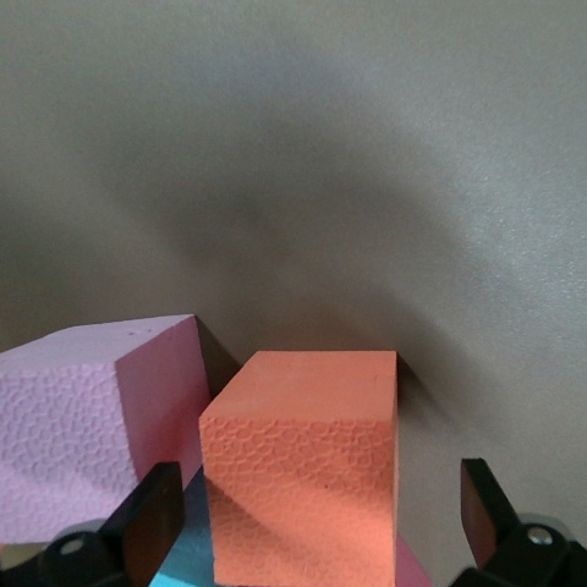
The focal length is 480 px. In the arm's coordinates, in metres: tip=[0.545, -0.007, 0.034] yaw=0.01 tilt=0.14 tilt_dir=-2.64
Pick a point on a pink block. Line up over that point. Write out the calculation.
Pink block: pixel (70, 415)
Spot straight below the gripper: (322, 467)
Offset right in the image ≈ -0.073 m
Offset up in the image ≈ 0.029 m
Image right, in the arm's axes = (cos(yaw), sin(yaw)) = (cos(0.01), sin(0.01)) = (1.000, 0.010)
Image up, in the arm's axes = (-sin(yaw), cos(yaw)) = (-0.010, 1.000)
Move = offset right · image right + offset up · image up = -0.073 · (1.000, 0.010) + 0.029 · (-0.010, 1.000) = (-0.073, 0.028) m
New position = tip + move = (0.545, -0.007) + (-0.073, 0.028) = (0.472, 0.021) m
Distance to move = √((-0.073)² + 0.028²) = 0.078 m
Lined up before moving (within 0.02 m)? 0.078 ≥ 0.02, so no
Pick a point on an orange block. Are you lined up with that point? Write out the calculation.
Orange block: pixel (300, 431)
Spot straight below the gripper: (322, 467)
Offset right in the image ≈ -0.001 m
Offset up in the image ≈ 0.028 m
Image right, in the arm's axes = (cos(yaw), sin(yaw)) = (cos(0.01), sin(0.01)) = (1.000, 0.010)
Image up, in the arm's axes = (-sin(yaw), cos(yaw)) = (-0.010, 1.000)
Move = offset right · image right + offset up · image up = -0.001 · (1.000, 0.010) + 0.028 · (-0.010, 1.000) = (-0.001, 0.028) m
New position = tip + move = (0.545, -0.007) + (-0.001, 0.028) = (0.544, 0.021) m
Distance to move = √((-0.001)² + 0.028²) = 0.028 m
Lined up (within 0.02 m)? 0.028 ≥ 0.02, so no
